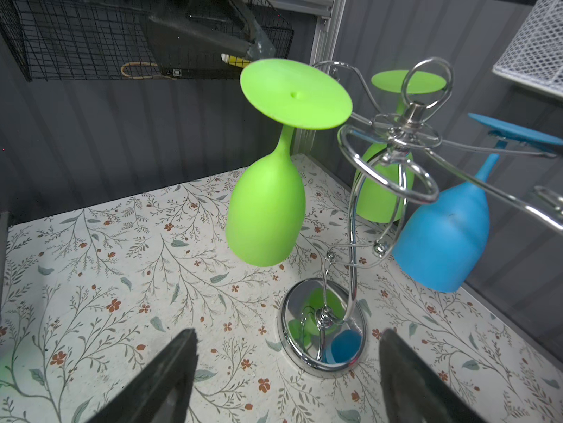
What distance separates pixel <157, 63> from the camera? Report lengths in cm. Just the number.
35

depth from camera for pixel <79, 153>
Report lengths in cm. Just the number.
49

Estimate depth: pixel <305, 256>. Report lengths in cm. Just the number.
50

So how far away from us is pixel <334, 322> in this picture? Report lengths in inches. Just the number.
15

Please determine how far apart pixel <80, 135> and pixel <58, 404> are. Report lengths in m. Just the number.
0.41

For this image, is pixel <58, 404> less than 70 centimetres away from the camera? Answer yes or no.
yes

